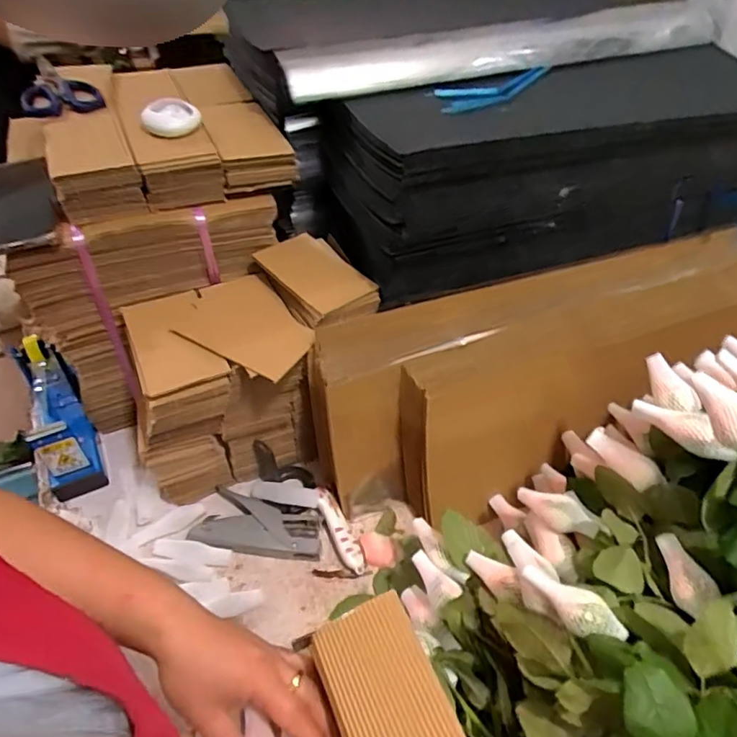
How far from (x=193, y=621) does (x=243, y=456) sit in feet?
0.909

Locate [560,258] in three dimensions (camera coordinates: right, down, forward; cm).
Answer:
(22.5, -12.9, 64.0)

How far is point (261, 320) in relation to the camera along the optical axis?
593mm

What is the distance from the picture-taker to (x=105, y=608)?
0.372 meters

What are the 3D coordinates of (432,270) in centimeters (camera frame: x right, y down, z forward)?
(7.0, -10.6, 59.3)

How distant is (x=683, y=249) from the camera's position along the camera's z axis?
27.55 inches

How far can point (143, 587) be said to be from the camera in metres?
0.388

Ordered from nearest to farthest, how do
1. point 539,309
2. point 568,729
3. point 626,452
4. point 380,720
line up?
point 380,720, point 568,729, point 626,452, point 539,309

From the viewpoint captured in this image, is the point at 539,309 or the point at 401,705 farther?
the point at 539,309

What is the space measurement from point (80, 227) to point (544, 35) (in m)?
0.615

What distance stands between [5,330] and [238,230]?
5.632ft

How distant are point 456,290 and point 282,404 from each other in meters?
0.234

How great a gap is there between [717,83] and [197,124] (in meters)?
0.676

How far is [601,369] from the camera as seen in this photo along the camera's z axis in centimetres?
61.7

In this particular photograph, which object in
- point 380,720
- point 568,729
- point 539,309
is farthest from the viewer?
point 539,309

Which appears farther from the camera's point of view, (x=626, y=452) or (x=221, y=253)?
(x=221, y=253)

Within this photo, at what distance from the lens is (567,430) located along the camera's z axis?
65.0 centimetres

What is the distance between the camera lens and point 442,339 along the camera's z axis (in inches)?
22.96

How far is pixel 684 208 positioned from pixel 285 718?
70.0 cm

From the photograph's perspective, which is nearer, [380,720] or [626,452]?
[380,720]

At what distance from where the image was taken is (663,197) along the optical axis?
0.658 m

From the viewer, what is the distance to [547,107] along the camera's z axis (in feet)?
2.158

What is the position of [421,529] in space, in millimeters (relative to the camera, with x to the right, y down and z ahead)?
(54, 164, 554)
